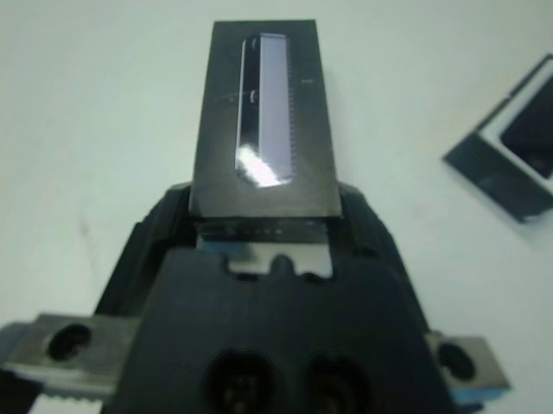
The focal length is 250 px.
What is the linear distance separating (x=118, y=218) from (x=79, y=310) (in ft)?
0.123

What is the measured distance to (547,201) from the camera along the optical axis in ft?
0.334

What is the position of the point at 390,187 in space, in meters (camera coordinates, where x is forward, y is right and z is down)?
(0.122, 0.061, -0.010)

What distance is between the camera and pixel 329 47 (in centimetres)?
15.9

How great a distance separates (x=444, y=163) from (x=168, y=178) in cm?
13.6

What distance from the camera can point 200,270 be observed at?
0.053 meters

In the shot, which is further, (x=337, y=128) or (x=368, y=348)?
(x=337, y=128)

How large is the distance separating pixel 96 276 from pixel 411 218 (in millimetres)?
136

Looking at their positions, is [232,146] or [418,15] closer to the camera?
[232,146]

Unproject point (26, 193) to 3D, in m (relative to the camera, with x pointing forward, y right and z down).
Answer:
(0.112, -0.105, -0.007)

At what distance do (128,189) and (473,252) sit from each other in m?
0.155

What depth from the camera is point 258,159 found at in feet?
0.306

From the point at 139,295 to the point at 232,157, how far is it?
0.180 feet

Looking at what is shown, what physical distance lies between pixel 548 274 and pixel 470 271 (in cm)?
3.8

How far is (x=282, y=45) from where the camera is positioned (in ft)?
0.376

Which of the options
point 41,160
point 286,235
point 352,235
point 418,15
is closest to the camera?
point 352,235

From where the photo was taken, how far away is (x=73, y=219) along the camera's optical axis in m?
0.108

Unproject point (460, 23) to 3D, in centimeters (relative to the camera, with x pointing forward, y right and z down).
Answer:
(17.8, 14.4, -13.3)

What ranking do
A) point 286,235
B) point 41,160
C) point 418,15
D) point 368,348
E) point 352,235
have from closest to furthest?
1. point 368,348
2. point 352,235
3. point 286,235
4. point 41,160
5. point 418,15

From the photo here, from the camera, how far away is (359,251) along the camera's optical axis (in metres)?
0.073

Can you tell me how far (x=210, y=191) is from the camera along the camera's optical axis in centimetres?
9.0

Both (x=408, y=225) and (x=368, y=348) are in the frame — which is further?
(x=408, y=225)

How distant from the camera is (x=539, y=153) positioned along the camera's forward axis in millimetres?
108
